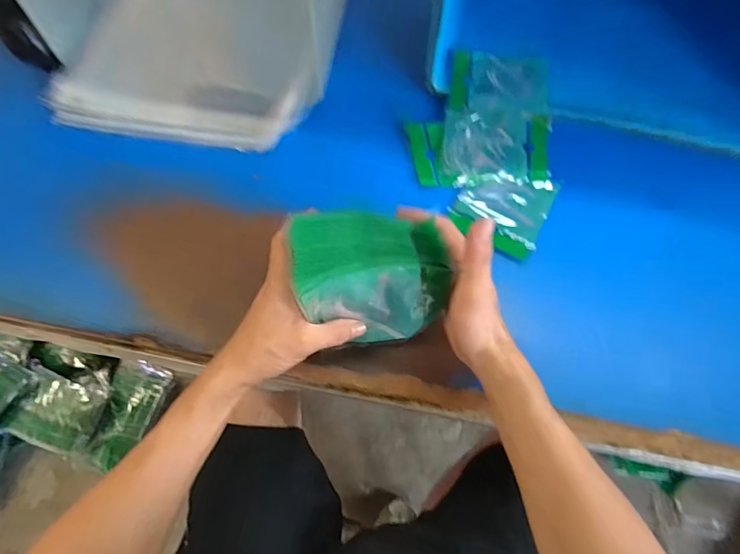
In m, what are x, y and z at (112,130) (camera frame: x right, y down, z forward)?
(-0.328, -0.187, 0.540)

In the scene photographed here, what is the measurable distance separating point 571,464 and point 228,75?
75.9 cm

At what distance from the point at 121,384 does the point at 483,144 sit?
1034 mm

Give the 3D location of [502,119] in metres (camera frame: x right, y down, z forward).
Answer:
(0.174, -0.206, 0.553)

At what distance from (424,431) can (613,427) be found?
0.725 meters

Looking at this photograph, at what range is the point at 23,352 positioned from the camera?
1.029m

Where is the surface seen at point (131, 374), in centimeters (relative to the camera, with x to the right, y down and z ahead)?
(-61.7, 25.4, 109.9)

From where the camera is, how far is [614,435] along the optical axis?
0.405 m

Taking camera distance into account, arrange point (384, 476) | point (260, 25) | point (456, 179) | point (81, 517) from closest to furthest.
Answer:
point (81, 517)
point (456, 179)
point (260, 25)
point (384, 476)

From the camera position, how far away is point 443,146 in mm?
544

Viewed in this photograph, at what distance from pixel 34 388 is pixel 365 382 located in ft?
3.173

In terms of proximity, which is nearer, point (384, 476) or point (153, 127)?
point (153, 127)

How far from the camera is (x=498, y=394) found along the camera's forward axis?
348mm

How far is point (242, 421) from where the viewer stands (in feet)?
1.466

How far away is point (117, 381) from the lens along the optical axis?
1070 mm

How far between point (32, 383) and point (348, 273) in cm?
102.0

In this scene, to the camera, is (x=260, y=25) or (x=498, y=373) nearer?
(x=498, y=373)

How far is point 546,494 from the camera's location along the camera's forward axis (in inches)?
12.34

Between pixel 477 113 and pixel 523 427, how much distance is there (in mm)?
405

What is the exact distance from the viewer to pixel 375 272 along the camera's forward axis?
0.356 m

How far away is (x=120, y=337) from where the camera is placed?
445mm

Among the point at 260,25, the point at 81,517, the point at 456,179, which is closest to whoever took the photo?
the point at 81,517
